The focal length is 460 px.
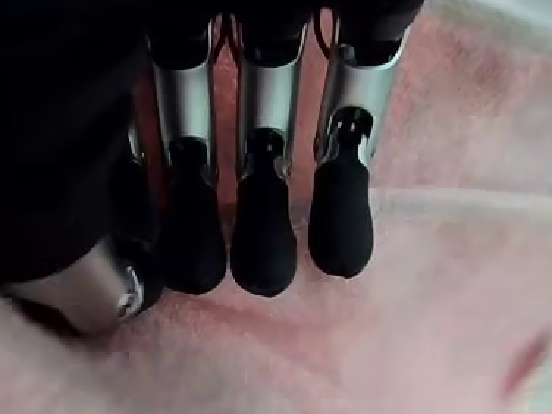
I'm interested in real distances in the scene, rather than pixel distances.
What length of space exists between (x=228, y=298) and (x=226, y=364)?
1.8 centimetres

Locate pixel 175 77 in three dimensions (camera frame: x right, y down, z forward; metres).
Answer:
(-0.022, -0.028, 0.101)

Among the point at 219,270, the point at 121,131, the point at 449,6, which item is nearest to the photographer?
the point at 121,131

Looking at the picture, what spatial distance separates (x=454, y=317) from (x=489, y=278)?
0.059 ft

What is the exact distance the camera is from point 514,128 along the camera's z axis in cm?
16.0

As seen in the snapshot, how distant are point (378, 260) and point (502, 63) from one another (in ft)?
0.229

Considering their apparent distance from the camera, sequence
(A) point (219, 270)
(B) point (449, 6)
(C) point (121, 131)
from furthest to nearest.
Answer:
(B) point (449, 6) > (A) point (219, 270) > (C) point (121, 131)

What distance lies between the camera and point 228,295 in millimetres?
127

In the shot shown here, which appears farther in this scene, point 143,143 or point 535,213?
point 535,213

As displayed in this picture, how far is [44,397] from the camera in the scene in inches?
2.62

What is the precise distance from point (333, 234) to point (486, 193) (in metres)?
0.072

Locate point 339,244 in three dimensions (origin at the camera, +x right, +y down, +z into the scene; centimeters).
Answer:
(1.5, 0.9, 11.3)

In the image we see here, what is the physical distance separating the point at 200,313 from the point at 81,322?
0.139 feet

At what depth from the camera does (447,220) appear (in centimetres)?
15.9

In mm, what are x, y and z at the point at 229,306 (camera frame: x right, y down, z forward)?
(-13, 28, 127)

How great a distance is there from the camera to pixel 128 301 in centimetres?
8.6

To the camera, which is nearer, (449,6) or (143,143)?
(143,143)

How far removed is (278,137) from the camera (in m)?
0.115

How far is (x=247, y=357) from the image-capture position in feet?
0.412

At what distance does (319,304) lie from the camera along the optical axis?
14.1cm

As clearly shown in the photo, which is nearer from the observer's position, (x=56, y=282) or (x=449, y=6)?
(x=56, y=282)

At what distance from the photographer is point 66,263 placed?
70 millimetres
